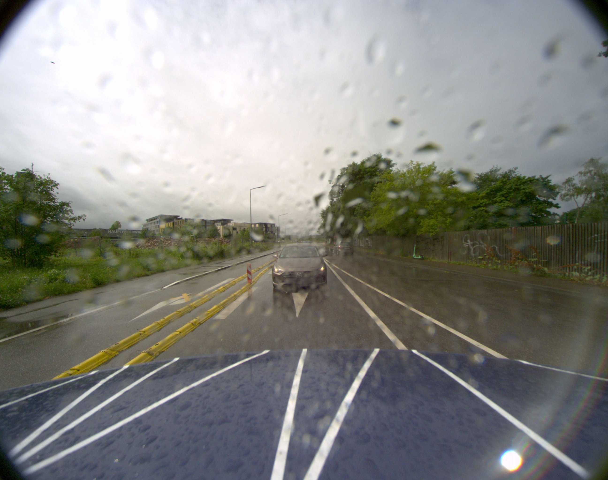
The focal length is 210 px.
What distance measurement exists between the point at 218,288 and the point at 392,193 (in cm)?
1526

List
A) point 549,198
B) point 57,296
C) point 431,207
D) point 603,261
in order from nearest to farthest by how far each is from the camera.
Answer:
1. point 57,296
2. point 603,261
3. point 431,207
4. point 549,198

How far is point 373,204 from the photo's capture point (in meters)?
22.5

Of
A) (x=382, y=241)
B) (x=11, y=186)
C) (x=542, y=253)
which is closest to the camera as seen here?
(x=542, y=253)

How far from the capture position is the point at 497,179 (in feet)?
171

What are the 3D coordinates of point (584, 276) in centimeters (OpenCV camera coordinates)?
(988, 122, 756)

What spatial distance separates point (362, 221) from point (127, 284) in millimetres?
21127

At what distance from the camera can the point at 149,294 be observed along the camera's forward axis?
7.12 meters

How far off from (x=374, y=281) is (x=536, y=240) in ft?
23.5

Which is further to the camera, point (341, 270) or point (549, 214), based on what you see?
point (549, 214)

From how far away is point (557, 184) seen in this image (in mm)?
52361

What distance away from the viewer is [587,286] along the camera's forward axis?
692cm

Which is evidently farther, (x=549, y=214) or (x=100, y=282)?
(x=549, y=214)

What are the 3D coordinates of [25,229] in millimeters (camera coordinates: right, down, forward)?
(-14703, -668, 11241)

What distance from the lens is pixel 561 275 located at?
299 inches

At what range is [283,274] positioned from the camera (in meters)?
6.34

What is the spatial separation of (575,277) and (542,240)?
79.4 inches

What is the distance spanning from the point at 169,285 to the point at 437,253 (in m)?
16.4

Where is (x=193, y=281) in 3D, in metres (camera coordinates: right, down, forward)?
(-4.90, 1.71, 9.38)

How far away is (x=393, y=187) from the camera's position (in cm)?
1809

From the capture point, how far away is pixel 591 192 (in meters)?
47.6

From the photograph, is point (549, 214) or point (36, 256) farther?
point (549, 214)

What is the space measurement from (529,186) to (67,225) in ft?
231
